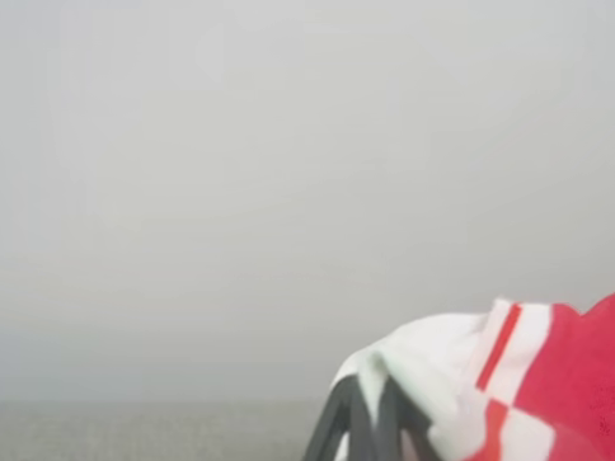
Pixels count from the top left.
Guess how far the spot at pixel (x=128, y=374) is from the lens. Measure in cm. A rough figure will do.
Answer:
50
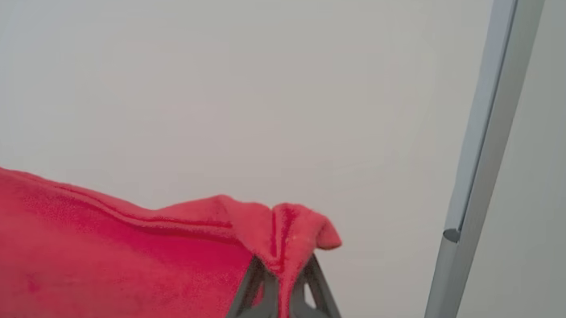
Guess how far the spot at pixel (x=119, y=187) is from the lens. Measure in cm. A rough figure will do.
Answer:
42
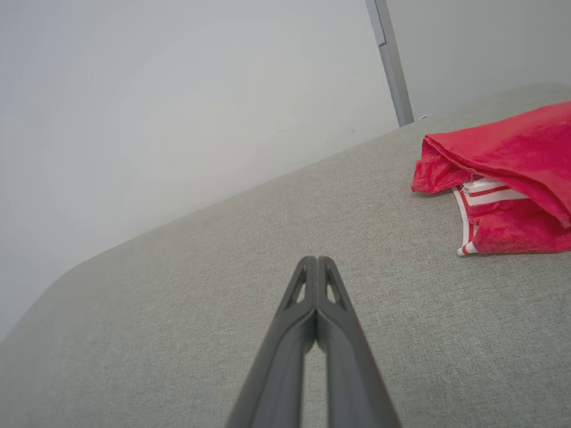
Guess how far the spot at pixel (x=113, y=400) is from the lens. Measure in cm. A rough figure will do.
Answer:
29
